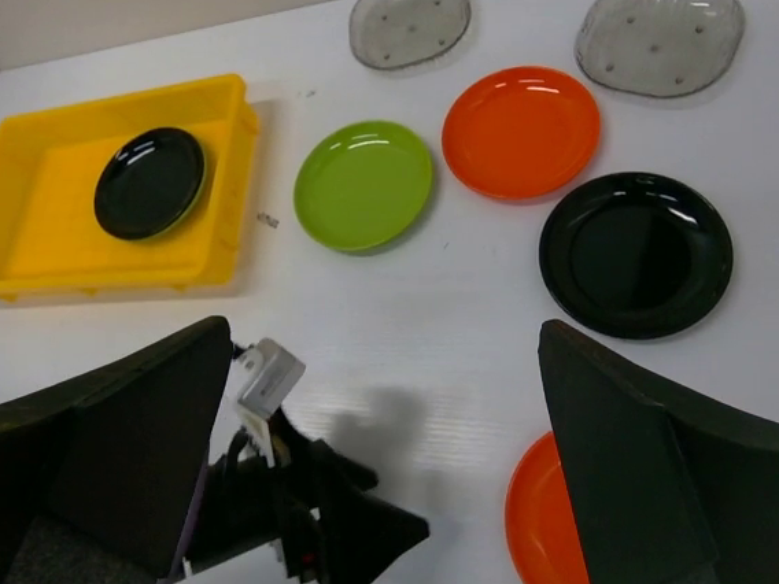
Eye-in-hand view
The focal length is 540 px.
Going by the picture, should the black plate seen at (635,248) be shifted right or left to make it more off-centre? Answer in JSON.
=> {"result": "right"}
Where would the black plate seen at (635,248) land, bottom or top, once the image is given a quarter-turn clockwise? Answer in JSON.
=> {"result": "bottom"}
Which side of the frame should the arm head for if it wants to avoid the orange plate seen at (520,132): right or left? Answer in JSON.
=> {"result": "left"}
